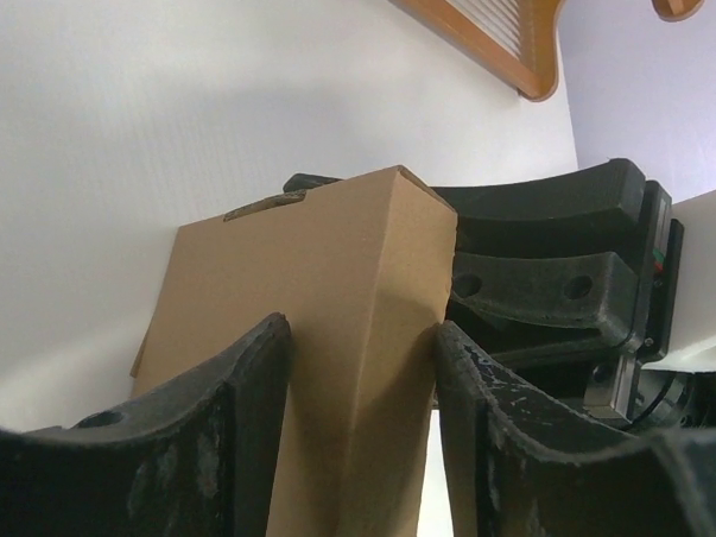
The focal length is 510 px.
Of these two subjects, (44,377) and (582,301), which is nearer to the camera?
(582,301)

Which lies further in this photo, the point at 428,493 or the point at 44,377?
the point at 428,493

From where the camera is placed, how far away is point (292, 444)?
0.439ft

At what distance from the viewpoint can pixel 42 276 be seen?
19.1 cm

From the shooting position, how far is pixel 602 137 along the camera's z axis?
68.2 cm

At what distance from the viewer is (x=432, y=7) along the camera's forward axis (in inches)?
14.56

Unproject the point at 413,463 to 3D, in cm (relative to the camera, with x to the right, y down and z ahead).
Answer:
(1.5, 5.2, 13.7)

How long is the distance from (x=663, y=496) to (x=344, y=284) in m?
0.11

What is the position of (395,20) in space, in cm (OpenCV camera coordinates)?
(2.8, -17.8, 36.5)

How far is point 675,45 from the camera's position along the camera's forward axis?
60.2cm

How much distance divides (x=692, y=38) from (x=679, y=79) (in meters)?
0.05

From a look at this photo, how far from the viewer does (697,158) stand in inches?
24.38

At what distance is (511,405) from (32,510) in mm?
65

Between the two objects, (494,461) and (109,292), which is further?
(109,292)

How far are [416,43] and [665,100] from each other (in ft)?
1.39

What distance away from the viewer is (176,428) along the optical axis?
0.07m

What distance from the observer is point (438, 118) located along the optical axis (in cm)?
40.5

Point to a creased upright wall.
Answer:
[561,14]
